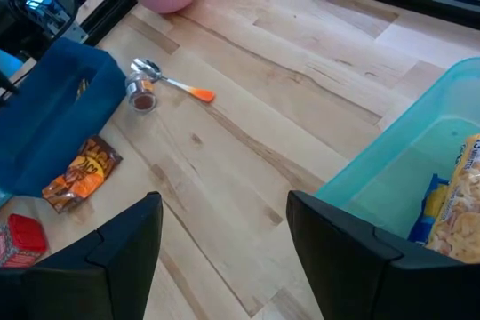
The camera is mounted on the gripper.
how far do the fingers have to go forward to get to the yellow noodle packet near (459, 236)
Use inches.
2.0 in
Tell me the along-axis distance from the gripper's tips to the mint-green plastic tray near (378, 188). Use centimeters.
14.4 cm
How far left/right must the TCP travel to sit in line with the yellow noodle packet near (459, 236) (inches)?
right 5.7 in
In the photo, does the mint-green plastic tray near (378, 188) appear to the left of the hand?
no
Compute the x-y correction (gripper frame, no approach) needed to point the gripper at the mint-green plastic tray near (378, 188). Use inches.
right 5.9 in / down 2.5 in
